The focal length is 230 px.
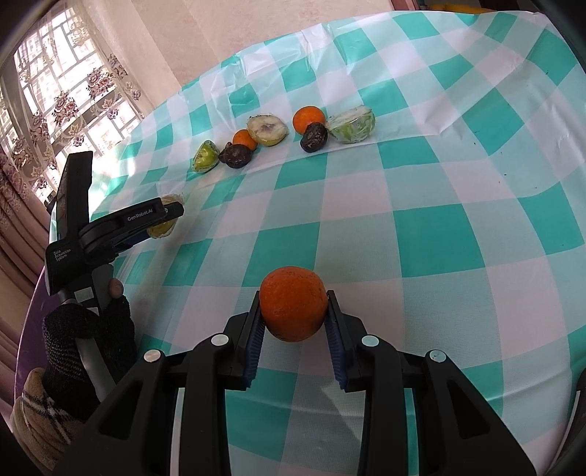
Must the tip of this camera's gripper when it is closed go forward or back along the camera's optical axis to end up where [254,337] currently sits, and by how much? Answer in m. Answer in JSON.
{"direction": "back", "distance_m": 0.045}

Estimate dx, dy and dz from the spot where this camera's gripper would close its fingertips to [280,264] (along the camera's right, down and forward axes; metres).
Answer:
(-0.011, -0.021, 0.036)

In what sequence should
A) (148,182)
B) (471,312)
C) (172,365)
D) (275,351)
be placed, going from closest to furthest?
(172,365) → (471,312) → (275,351) → (148,182)

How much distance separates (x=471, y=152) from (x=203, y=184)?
0.368 meters

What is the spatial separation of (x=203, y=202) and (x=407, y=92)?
1.028ft

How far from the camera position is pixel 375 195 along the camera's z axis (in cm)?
17.2

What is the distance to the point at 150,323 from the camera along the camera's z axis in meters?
0.181

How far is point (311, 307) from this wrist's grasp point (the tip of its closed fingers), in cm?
3.6

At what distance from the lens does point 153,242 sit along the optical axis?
28.8 cm

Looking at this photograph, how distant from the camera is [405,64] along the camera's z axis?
0.210 m

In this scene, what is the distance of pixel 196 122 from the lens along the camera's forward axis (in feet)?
1.268

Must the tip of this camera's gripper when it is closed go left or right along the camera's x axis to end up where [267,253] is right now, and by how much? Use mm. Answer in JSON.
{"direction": "left", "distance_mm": 23}

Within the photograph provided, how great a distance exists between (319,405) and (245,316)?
0.061 metres

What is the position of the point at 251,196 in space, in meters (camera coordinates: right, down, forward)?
(-0.048, -0.051, 0.244)

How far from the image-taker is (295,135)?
315 mm

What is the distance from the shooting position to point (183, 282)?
0.650 feet

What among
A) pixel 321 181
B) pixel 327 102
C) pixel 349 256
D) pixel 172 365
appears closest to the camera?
pixel 172 365

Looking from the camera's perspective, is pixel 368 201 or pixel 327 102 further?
pixel 327 102

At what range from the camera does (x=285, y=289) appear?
0.319 feet

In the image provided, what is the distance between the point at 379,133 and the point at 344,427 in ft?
0.903

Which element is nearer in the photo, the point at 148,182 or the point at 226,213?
the point at 226,213

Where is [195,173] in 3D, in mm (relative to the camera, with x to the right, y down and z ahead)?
(-190, -133, 388)

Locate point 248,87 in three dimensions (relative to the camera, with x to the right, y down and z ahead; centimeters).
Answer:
(-8.3, -27.9, 33.1)

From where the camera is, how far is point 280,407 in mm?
99

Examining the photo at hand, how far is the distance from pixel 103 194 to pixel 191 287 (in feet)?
1.368

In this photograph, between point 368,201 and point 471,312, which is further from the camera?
point 368,201

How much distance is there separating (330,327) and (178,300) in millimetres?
155
